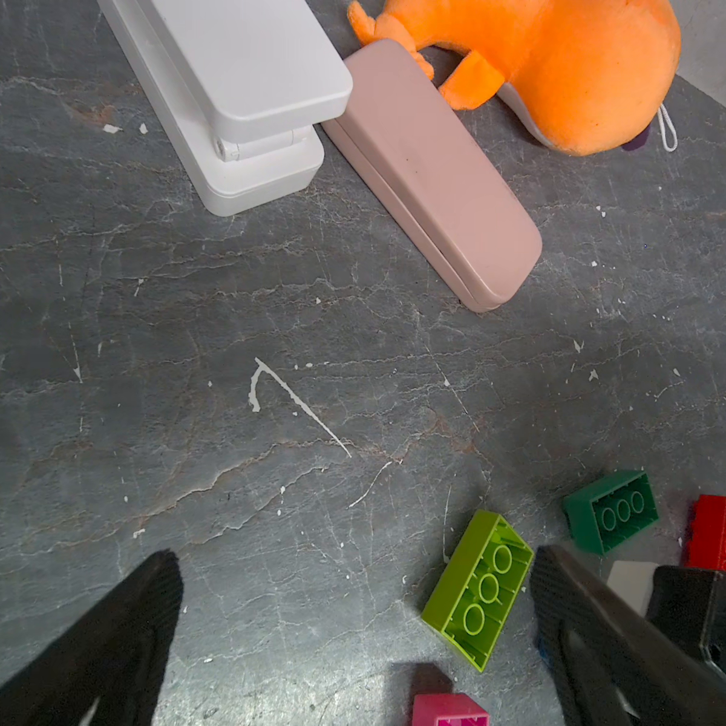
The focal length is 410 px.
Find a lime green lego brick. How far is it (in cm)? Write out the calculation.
Position in the image: (474, 596)
Edges: (443, 572), (513, 603)
Apparent size = √((513 - 443)² + (603 - 572)²) = 77 px
Actual size ≈ 4.0 cm
Depth = focal length · actual size / apparent size = 410 · 4.0 / 77 = 21.3 cm
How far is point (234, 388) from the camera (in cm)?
19.6
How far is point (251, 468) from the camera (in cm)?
19.2
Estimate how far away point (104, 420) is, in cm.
17.2
